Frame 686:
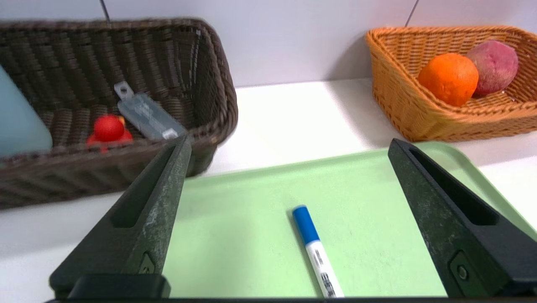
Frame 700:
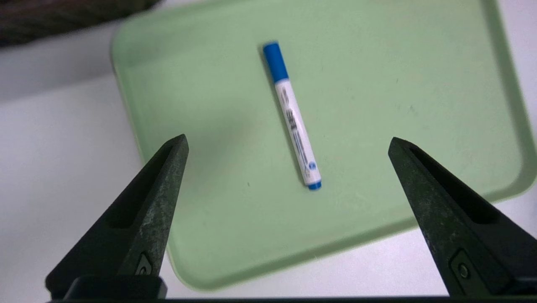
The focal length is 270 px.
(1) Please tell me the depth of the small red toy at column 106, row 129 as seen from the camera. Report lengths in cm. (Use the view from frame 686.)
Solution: 28.1
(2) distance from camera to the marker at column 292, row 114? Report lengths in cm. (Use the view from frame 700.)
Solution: 27.1
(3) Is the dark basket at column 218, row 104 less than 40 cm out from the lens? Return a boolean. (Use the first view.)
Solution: True
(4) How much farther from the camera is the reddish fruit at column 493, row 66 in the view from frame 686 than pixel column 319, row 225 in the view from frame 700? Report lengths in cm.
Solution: 10.4
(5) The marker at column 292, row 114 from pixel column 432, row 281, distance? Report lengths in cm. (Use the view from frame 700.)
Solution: 23.2
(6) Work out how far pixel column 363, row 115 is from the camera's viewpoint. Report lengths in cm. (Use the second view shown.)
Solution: 29.3
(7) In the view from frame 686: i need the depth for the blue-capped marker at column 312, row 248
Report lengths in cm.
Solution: 24.6
